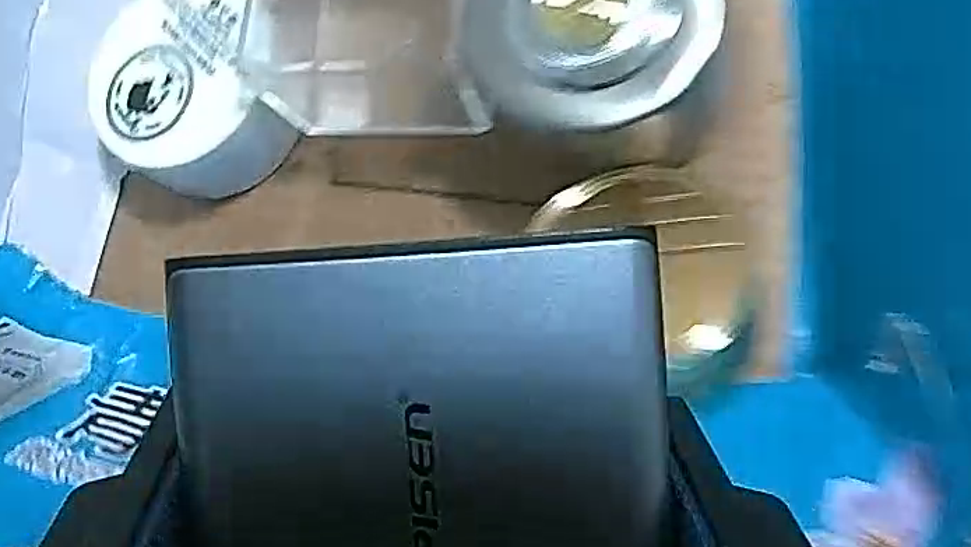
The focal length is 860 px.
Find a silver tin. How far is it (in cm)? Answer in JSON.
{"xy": [598, 20], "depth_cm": 21.5}
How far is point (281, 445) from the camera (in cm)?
9.4
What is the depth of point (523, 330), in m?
0.095
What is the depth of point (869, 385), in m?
0.196
